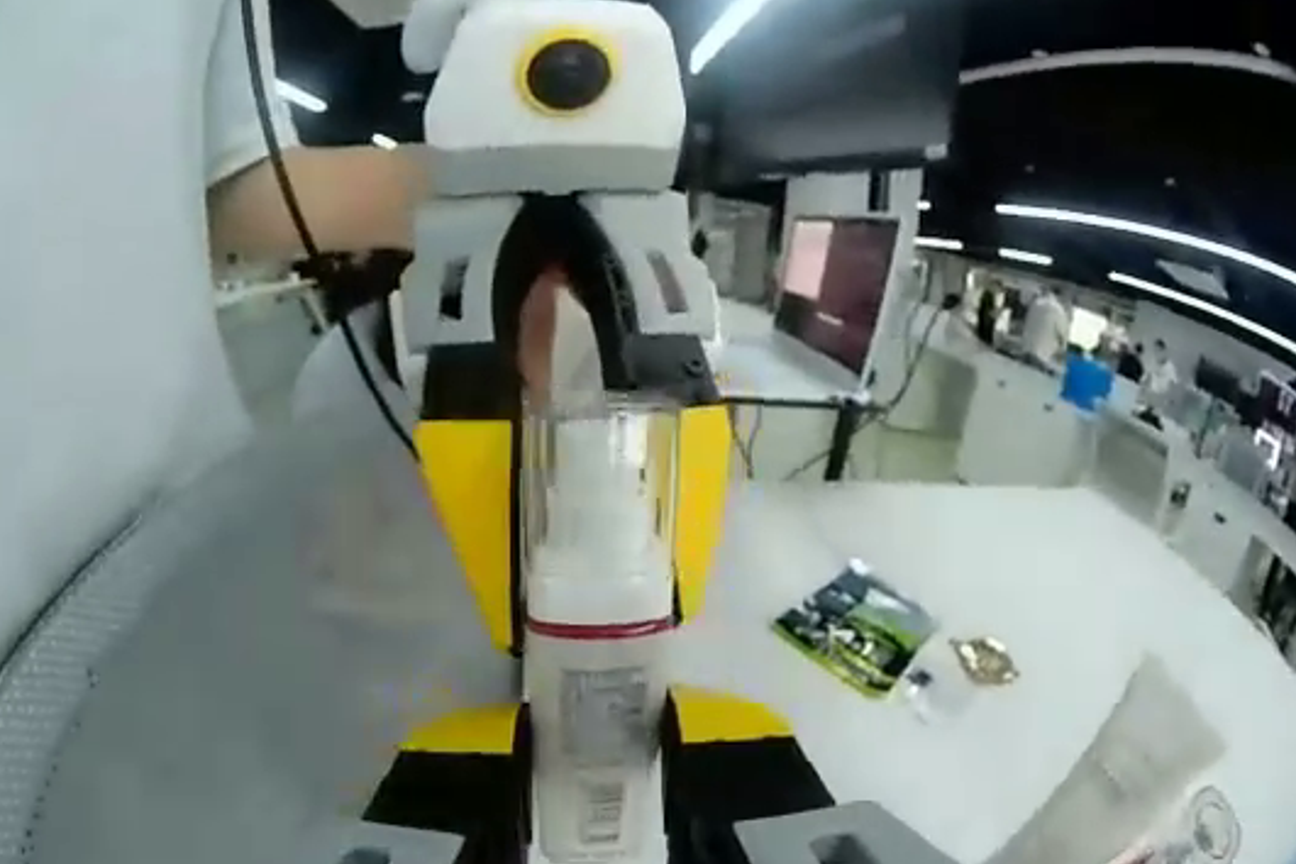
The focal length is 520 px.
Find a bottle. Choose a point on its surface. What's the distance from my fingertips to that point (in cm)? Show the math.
Where the fingertips would meet: at (642, 681), depth ≈ 12.8 cm
Bottle: at (599, 450), depth ≈ 8.5 cm
Forward = object depth - fingertip depth = 8.5 - 12.8 = -4.3 cm
Right of the fingertips ≈ -1.1 cm
Down from the fingertips ≈ -5.9 cm
Straight-line distance = √(forward² + right² + down²) = √((-4.3)² + (-1.1)² + (-5.9)²) = 7.4 cm
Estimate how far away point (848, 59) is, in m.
0.460
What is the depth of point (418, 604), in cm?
39.6
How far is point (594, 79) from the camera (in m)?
0.107
